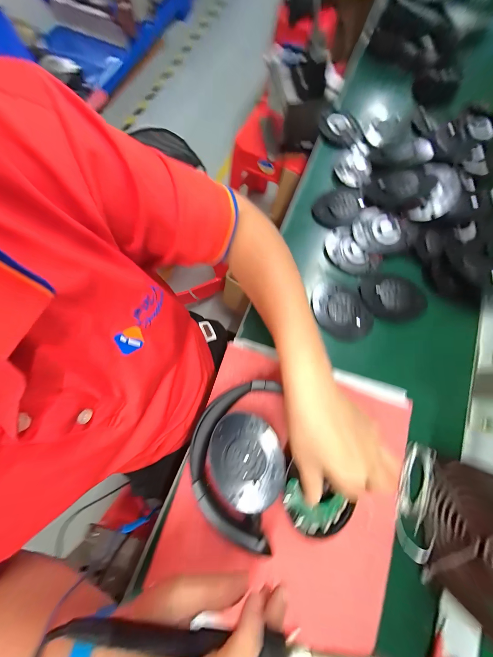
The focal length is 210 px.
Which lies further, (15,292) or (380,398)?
(380,398)

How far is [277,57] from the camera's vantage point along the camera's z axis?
563mm

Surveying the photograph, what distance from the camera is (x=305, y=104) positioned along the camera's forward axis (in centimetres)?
56.2

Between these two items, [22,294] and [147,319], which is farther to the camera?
[147,319]

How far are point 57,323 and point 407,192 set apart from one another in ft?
1.425

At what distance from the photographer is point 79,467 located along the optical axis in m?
0.207

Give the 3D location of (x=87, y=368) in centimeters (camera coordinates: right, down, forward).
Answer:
(-13.3, 3.3, 17.6)

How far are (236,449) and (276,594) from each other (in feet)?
0.335

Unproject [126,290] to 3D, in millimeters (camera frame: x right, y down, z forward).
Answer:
(-104, -33, 182)

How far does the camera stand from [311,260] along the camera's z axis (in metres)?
0.321

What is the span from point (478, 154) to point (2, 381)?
24.97 inches

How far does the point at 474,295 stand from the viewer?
29.5 centimetres

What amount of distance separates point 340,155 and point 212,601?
55.8 centimetres

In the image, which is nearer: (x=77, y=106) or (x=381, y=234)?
(x=77, y=106)

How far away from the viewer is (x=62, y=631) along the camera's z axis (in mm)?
146

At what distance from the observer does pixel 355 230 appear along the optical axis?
0.307m

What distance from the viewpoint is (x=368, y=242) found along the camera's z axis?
0.993 ft

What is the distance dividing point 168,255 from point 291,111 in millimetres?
683

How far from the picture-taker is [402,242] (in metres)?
0.301

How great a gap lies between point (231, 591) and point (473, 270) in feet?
1.390

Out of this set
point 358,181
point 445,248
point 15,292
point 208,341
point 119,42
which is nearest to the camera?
point 15,292

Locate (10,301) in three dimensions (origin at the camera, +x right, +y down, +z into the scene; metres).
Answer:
(-0.124, -0.014, 0.111)

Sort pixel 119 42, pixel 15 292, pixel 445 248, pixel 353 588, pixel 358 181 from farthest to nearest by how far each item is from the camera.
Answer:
pixel 119 42, pixel 358 181, pixel 445 248, pixel 353 588, pixel 15 292
